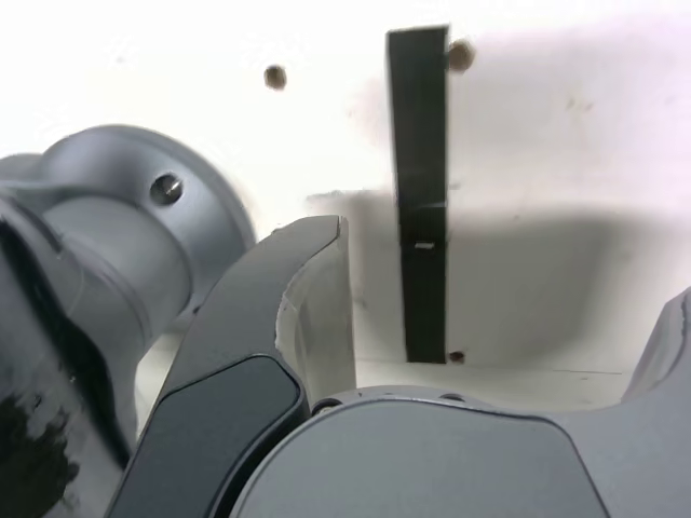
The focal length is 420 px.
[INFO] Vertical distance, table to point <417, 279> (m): 0.000
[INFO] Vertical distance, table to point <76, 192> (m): 0.026
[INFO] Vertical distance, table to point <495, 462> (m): 0.123
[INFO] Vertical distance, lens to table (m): 0.156
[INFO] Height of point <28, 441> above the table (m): 0.107
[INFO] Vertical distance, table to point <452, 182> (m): 0.000
